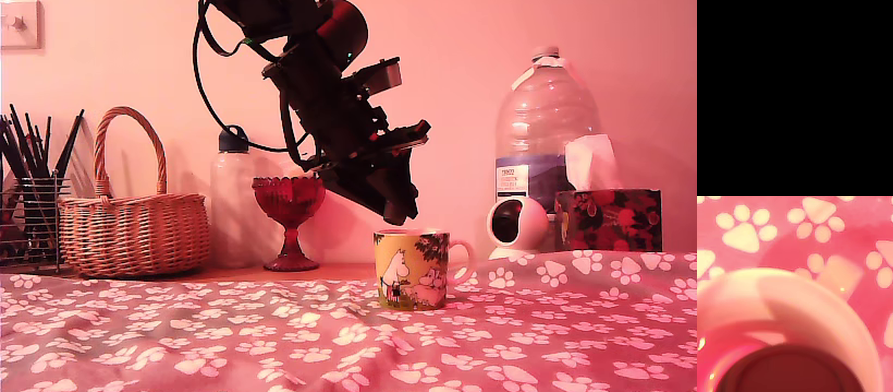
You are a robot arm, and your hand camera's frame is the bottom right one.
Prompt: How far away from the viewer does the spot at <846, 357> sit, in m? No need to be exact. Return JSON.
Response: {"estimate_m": 0.17}

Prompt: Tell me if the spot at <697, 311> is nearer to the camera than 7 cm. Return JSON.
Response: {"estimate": false}

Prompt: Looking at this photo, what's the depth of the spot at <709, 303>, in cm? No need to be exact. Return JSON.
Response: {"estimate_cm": 17}

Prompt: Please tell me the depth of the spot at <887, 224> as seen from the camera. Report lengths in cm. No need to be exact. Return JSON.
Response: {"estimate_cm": 27}

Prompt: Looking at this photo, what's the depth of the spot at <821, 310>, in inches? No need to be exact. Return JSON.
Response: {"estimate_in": 7}

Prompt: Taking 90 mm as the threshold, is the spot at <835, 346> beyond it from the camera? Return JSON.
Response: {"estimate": true}

